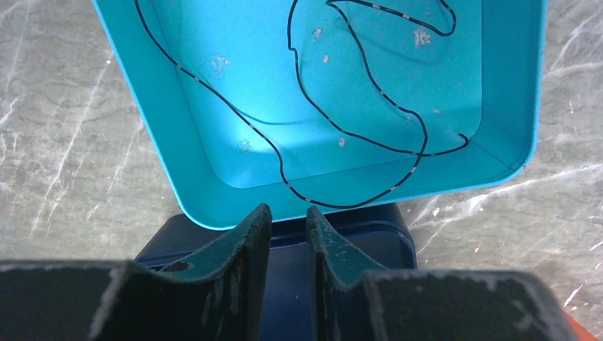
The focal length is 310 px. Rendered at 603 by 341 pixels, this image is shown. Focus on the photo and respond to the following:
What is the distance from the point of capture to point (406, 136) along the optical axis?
202mm

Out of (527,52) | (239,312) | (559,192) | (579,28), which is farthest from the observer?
(559,192)

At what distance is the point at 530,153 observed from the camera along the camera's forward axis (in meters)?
0.147

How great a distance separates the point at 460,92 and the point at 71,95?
0.256 m

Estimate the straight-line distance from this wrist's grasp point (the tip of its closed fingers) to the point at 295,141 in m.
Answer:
0.070

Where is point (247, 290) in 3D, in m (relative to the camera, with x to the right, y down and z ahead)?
(-0.015, 0.034, 0.088)

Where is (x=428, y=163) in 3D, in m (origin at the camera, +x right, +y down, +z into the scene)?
(0.082, -0.006, 0.196)

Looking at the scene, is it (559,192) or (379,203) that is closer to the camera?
(379,203)

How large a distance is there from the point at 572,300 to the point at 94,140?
1.289 ft

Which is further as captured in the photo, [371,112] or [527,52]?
[371,112]

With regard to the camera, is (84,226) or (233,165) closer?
(233,165)

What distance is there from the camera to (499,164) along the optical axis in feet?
0.560

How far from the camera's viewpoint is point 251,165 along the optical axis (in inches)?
8.52

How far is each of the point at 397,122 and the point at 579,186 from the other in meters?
0.137

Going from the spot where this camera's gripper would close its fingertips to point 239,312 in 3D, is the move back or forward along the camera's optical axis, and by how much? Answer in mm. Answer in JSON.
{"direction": "back", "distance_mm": 71}

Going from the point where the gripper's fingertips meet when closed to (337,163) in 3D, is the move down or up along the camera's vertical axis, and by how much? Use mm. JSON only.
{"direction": "up", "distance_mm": 24}

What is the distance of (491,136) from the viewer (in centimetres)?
18.3

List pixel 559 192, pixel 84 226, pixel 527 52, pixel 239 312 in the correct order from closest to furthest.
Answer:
pixel 239 312
pixel 527 52
pixel 559 192
pixel 84 226

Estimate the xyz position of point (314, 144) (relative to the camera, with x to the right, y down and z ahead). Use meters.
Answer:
(0.009, -0.019, 0.208)

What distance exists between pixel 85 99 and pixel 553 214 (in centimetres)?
34.0

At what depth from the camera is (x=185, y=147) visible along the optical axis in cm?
17.9

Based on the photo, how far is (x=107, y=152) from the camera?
0.222 meters

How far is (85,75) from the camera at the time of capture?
0.659 ft

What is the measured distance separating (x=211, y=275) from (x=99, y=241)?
24.7 centimetres

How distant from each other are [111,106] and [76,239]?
0.127 meters

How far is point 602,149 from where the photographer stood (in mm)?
199

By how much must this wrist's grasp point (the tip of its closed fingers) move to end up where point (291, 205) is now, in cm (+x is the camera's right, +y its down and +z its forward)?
(0.1, 0.3, 4.0)
